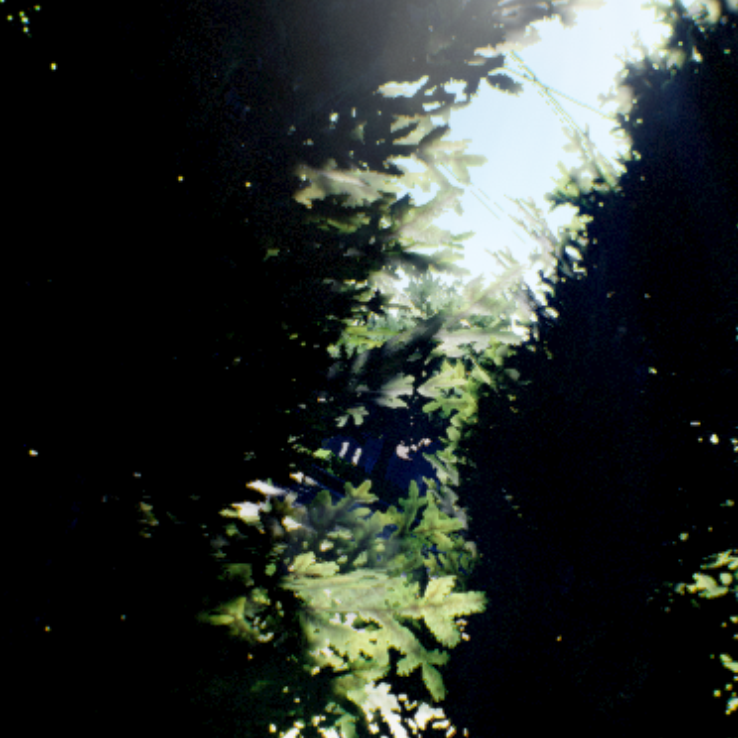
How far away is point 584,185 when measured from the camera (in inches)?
310

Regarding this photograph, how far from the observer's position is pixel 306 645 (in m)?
3.61

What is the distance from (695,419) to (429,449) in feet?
134

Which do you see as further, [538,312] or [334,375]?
[538,312]

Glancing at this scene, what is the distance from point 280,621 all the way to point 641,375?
18.1ft

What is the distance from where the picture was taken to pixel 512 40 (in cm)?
469

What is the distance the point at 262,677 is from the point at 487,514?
514cm

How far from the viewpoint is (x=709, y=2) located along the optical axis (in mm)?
7133

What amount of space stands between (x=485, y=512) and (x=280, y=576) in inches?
171

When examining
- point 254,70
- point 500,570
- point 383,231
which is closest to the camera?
point 383,231

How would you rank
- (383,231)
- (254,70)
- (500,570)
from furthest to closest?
(500,570), (254,70), (383,231)

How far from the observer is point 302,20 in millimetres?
4104

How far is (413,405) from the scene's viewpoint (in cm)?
3753

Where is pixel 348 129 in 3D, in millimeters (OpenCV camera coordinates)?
(-106, -1311, 3628)

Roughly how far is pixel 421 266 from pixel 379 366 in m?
0.63

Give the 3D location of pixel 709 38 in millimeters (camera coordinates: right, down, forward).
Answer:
(3872, -3709, 7282)

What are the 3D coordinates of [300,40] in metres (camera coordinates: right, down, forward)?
(-0.42, -2.05, 4.16)

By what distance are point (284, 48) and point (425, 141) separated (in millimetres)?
1133

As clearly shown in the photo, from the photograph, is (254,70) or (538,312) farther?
(538,312)

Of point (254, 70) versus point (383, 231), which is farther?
point (254, 70)

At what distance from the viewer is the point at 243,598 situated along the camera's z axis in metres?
3.81

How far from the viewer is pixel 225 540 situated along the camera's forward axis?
4466mm

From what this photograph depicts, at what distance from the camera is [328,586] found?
356cm
